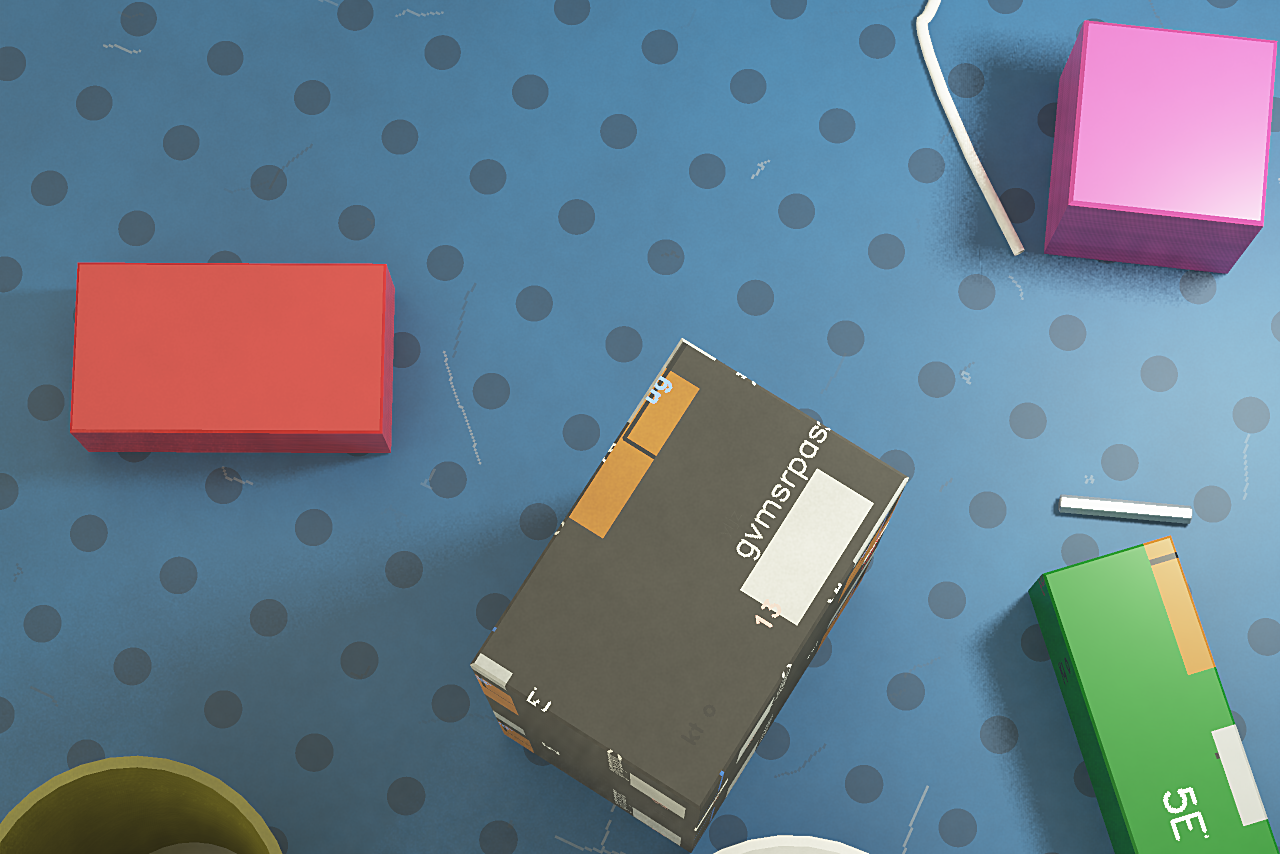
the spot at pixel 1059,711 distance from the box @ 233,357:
10.5 in
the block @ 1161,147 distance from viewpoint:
33.6 in
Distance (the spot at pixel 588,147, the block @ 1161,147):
7.0 in
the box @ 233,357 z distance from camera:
34.2 in
